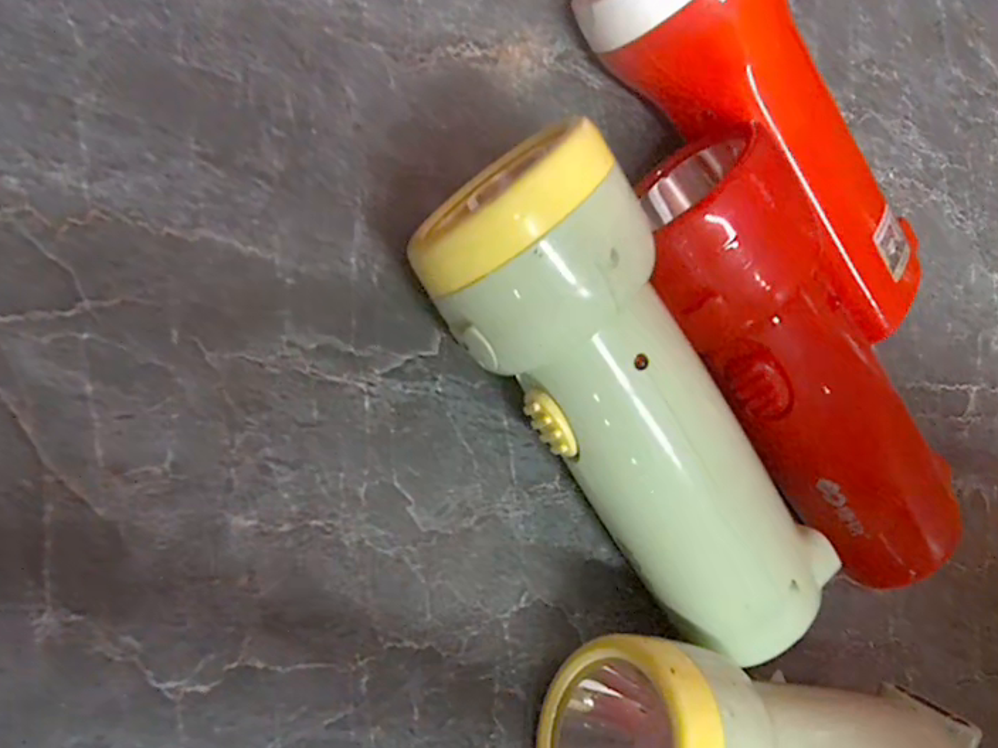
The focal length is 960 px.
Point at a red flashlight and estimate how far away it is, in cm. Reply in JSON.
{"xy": [858, 469], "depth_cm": 24.0}
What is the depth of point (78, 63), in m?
0.179
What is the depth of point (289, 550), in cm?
19.2
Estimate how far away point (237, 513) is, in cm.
18.7
